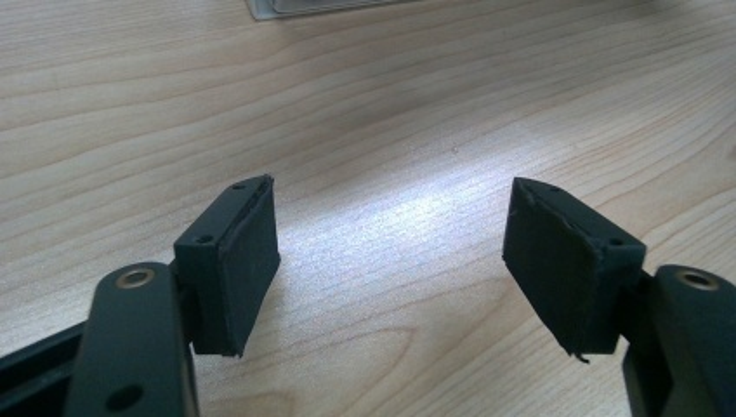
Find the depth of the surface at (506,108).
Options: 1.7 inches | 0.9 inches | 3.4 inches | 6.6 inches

6.6 inches

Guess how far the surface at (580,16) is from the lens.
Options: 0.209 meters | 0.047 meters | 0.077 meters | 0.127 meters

0.209 meters

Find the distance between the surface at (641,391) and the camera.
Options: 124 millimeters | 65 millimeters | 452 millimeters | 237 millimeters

65 millimeters

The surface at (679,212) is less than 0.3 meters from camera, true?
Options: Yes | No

Yes

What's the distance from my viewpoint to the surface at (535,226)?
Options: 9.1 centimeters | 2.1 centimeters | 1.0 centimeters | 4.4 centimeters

9.1 centimeters

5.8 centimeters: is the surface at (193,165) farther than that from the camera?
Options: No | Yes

Yes

